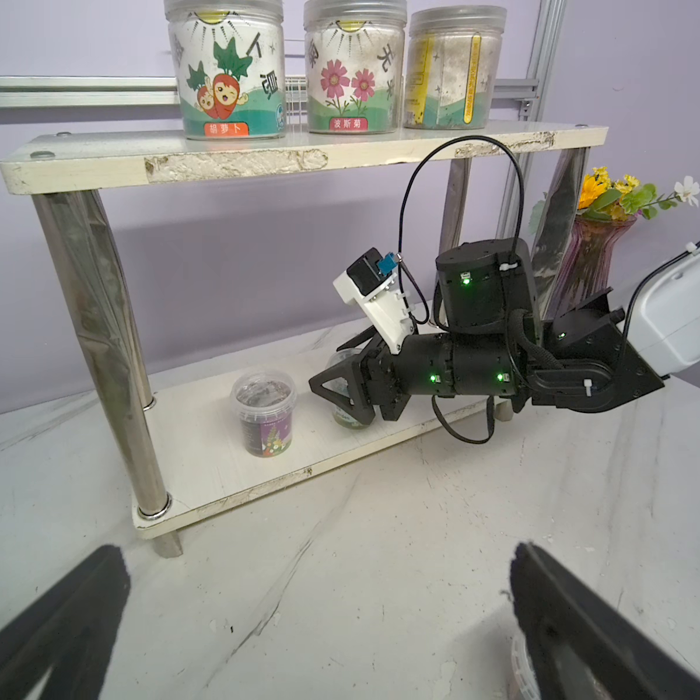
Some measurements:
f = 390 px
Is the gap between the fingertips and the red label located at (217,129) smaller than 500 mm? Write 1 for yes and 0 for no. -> 1
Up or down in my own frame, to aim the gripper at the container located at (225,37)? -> Up.
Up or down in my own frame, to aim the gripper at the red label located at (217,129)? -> Up.
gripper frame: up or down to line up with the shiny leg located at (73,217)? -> Up.
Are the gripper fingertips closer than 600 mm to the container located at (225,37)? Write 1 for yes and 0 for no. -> 1
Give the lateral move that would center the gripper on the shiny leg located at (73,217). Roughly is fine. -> 146 mm to the left.
